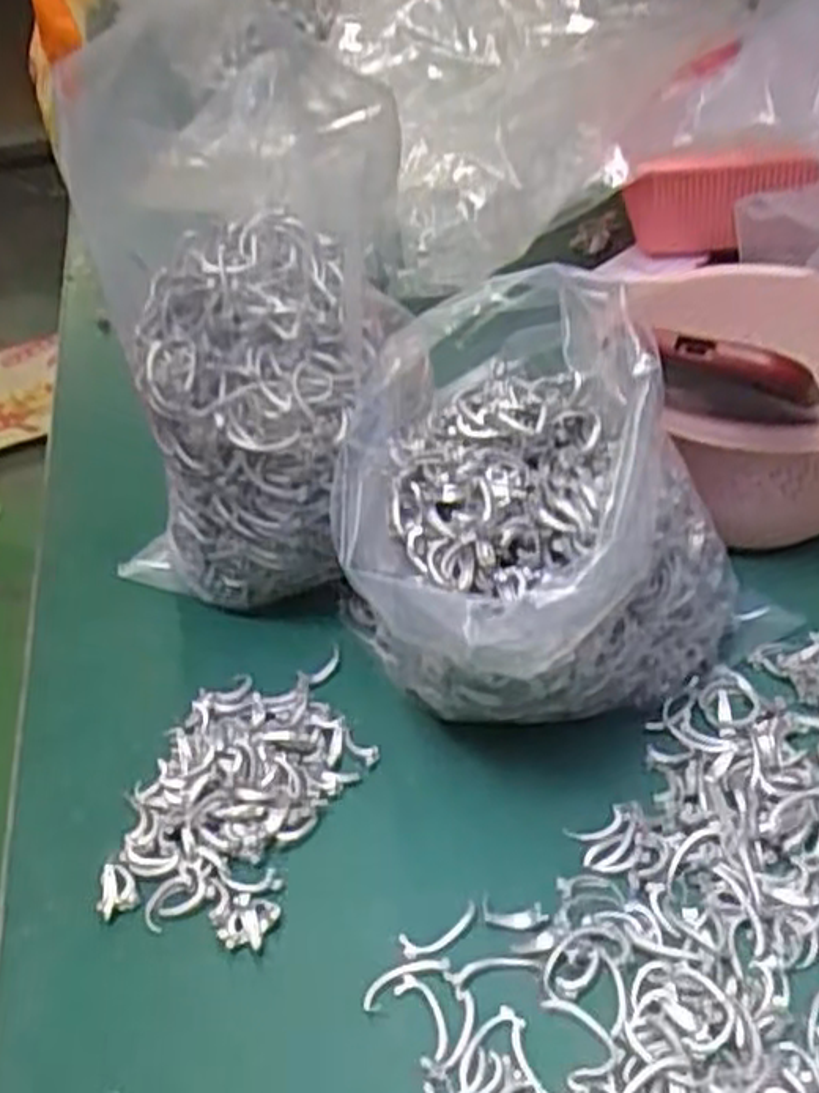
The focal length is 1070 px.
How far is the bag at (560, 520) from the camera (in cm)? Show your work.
Edge pixels: (545, 264), (545, 724)
Physical span: about 18.0 cm
Apparent span = 724 - 264 = 460 px
Depth = focal length * physical span / apparent span = 1070 * 18.0 / 460 = 41.9 cm
